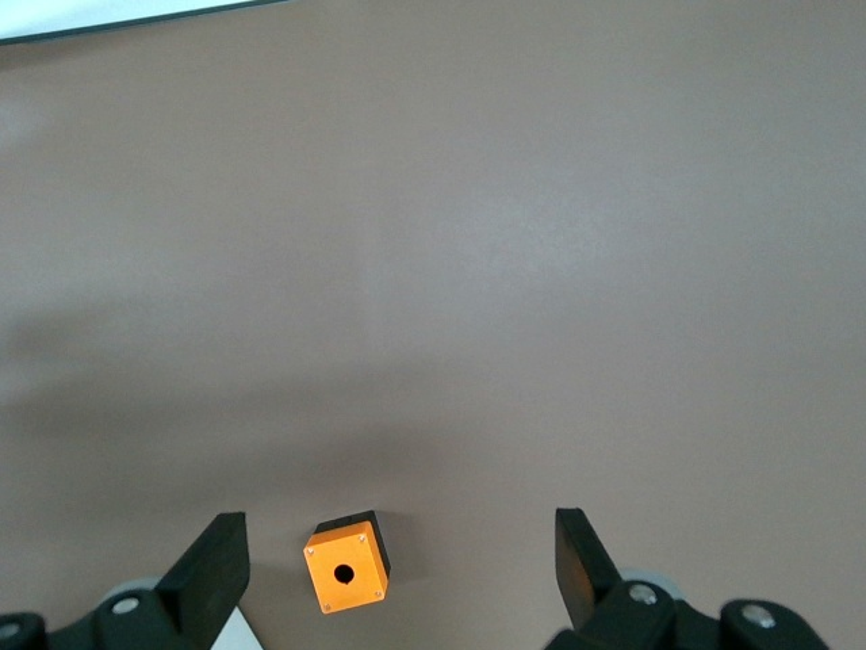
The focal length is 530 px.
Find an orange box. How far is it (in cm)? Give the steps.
Position in the image: (347, 558)
Edges: (335, 520), (359, 604)
Size in the image = √((359 - 335)² + (604 - 520)²) = 87 px
Physical size ≈ 9.4 cm
Depth = focal length × physical size / size in the image = 530 × 9.4 / 87 = 57.3 cm
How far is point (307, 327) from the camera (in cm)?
61.4
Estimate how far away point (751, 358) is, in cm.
59.6
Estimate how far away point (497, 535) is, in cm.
62.6
